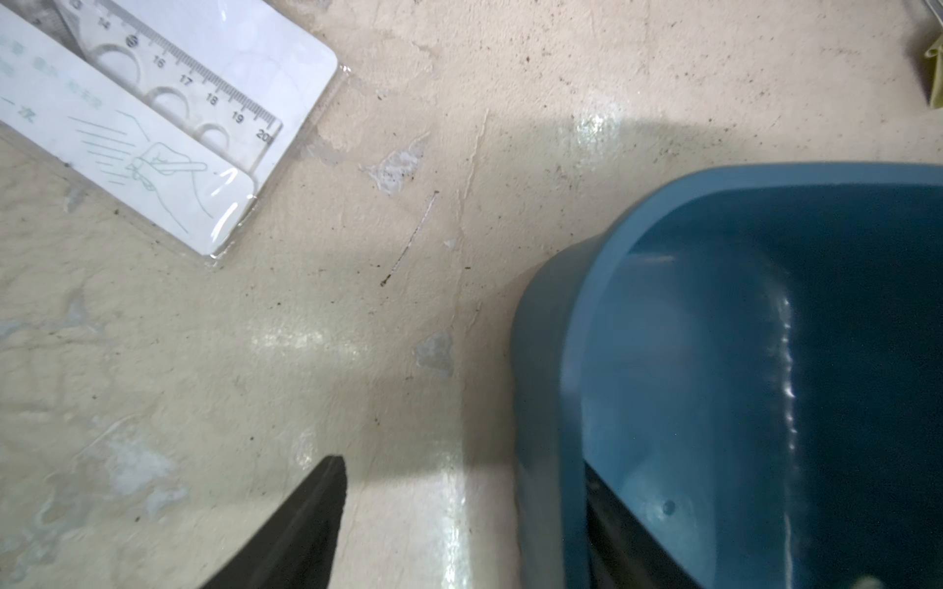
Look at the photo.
The distance between the lens and the ruler pack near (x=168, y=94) is 10.6 centimeters.
The planar move that aligns the end effector with the ruler pack is 9.4 centimeters left and 9.2 centimeters up.
